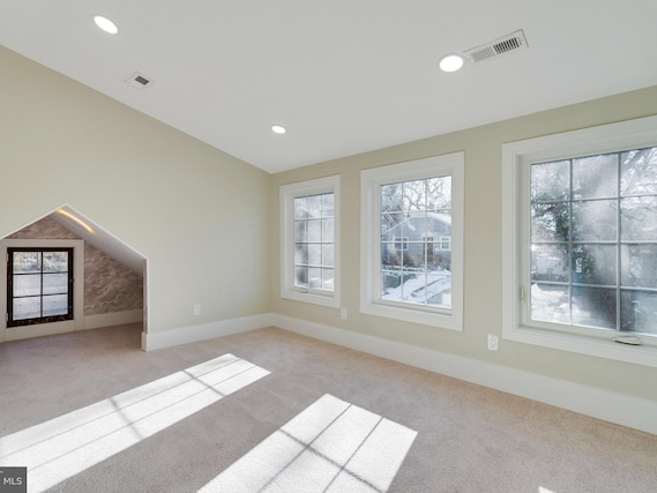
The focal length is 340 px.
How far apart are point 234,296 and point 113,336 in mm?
1638

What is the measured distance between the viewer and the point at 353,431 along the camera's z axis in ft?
7.18

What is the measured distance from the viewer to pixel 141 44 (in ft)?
8.28

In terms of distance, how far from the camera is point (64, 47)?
2749 mm

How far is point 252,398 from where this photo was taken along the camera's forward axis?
2.59 metres

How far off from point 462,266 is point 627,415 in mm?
1424

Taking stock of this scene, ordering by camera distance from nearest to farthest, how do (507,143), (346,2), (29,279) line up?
(346,2), (507,143), (29,279)

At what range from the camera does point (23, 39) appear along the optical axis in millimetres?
2741

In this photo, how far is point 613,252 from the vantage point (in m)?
2.46

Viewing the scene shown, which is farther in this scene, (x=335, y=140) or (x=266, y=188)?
(x=266, y=188)

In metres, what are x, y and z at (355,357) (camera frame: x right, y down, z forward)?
(0.27, 1.17, 3.57)

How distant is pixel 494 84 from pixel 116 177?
3.60 meters

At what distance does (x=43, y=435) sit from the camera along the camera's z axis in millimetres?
2037

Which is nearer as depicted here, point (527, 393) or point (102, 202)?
point (527, 393)

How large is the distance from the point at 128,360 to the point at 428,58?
3.79m

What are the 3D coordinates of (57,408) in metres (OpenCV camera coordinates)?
(-1.98, 1.18, 2.39)

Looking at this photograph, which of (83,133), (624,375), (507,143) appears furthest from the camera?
(83,133)

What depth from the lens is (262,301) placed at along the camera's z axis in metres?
4.84

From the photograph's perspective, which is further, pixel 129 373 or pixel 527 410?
pixel 129 373

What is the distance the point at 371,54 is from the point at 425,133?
111cm

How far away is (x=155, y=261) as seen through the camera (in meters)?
3.76

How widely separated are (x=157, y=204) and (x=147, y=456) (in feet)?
8.84

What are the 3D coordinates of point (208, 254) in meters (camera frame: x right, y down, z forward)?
(-1.52, 0.10, 4.21)
